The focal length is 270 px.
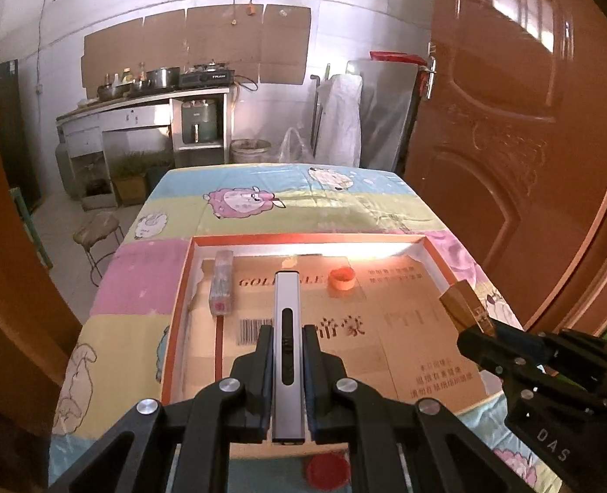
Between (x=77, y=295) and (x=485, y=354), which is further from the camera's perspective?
(x=77, y=295)

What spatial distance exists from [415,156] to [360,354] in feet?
3.341

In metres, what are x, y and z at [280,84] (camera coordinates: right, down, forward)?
(-0.153, -1.211, 1.725)

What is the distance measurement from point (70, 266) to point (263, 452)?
1.557 meters

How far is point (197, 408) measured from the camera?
57 mm

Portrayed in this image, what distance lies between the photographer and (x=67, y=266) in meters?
1.061

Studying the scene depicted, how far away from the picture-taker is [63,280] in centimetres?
98.3

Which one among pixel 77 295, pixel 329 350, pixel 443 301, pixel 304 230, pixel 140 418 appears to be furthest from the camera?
pixel 77 295

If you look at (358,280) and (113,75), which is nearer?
(358,280)

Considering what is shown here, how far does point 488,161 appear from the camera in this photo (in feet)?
1.973

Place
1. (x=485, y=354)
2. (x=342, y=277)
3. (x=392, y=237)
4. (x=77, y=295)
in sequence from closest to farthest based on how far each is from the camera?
(x=485, y=354) < (x=342, y=277) < (x=392, y=237) < (x=77, y=295)

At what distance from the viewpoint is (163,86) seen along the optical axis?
1.231 metres

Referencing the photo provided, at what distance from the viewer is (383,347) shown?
231mm

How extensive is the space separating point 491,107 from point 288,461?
87.5 cm

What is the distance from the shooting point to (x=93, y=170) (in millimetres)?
1385

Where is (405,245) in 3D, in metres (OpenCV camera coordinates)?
(0.137, -0.003, 0.340)

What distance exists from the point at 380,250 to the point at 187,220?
0.274 meters

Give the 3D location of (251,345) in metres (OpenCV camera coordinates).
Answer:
(-0.045, 0.085, 0.218)

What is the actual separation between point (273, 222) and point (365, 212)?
6.28 inches

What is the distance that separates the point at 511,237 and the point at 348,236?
51.9cm

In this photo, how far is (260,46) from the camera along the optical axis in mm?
1522

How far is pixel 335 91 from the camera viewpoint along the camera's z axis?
3.996ft

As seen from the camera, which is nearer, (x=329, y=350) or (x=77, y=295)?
(x=329, y=350)
